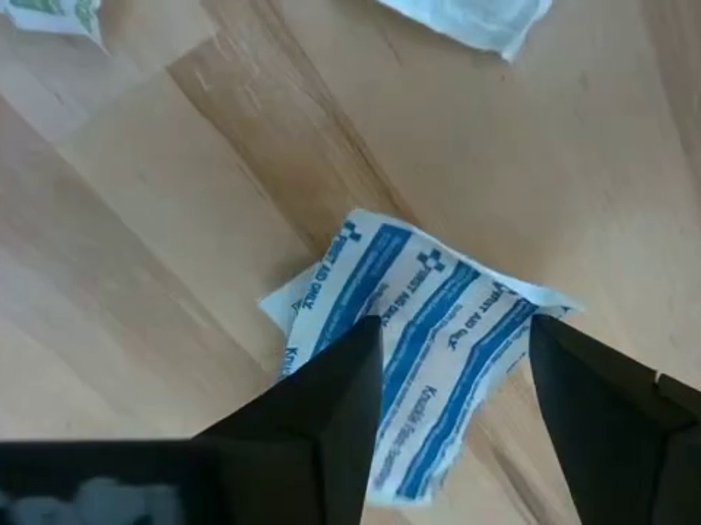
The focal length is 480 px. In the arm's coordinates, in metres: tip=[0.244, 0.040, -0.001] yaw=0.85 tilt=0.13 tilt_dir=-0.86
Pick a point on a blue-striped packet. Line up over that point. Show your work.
Blue-striped packet: at (412, 343)
Going straight down, the gripper lands at: (465, 334)
Error right in the picture ≈ -0.013 m
Error up in the picture ≈ -0.002 m
Picture right, in the arm's axes = (cos(yaw), sin(yaw)) = (cos(0.85), sin(0.85)) = (0.660, 0.751)
Picture up, in the arm's axes = (-sin(yaw), cos(yaw)) = (-0.751, 0.660)
Move = error right × picture right + error up × picture up = -0.013 × (0.660, 0.751) + (-0.002) × (-0.751, 0.660) = (-0.007, -0.011) m
Target = tip + move = (0.244, 0.040) + (-0.007, -0.011) = (0.237, 0.029) m
Length of the move = √((-0.007)² + (-0.011)²) = 0.013 m
Lined up to begin with (within 0.02 m)? 0.013 < 0.02, so yes
